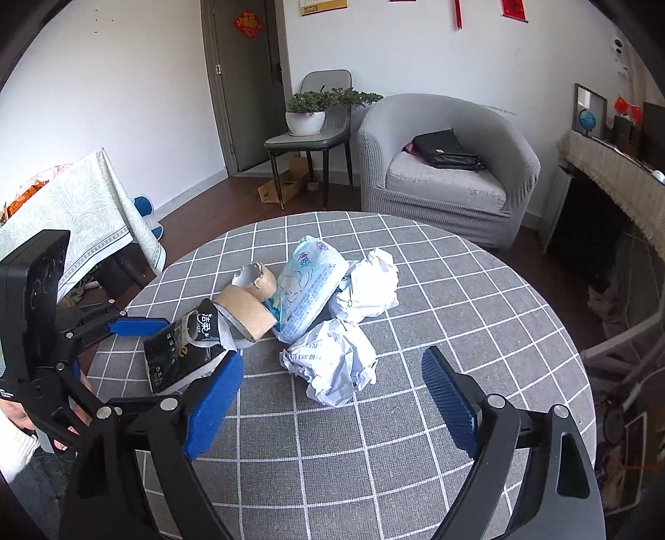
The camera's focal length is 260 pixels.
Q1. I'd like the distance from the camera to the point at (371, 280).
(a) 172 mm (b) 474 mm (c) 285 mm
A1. (a) 172 mm

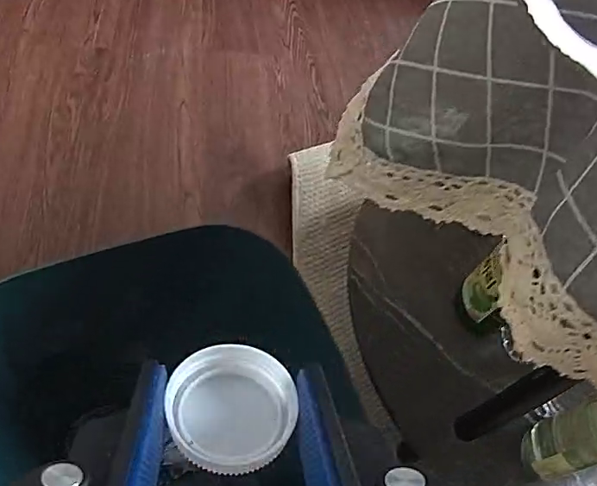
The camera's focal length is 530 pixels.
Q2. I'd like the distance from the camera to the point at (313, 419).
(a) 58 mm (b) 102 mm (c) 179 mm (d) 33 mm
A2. (b) 102 mm

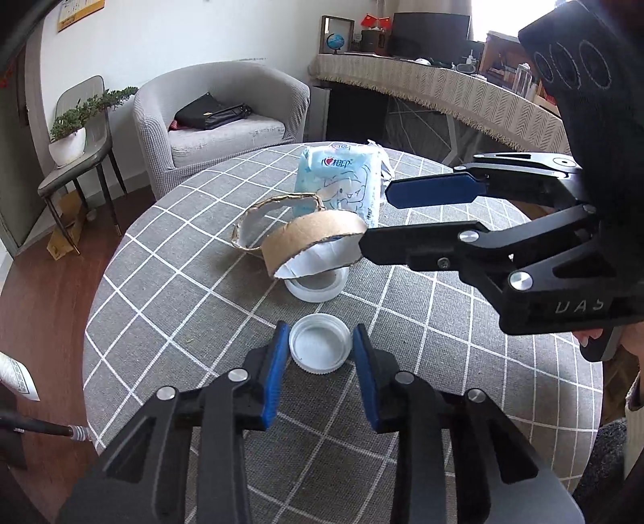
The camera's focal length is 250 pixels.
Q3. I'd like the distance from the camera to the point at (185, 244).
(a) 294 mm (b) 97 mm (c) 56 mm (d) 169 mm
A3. (d) 169 mm

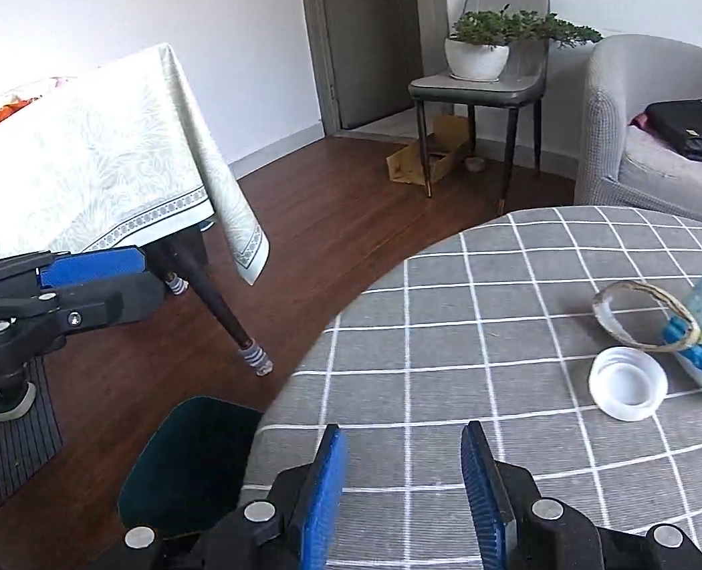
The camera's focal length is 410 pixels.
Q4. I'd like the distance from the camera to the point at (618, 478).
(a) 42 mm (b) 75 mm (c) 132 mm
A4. (c) 132 mm

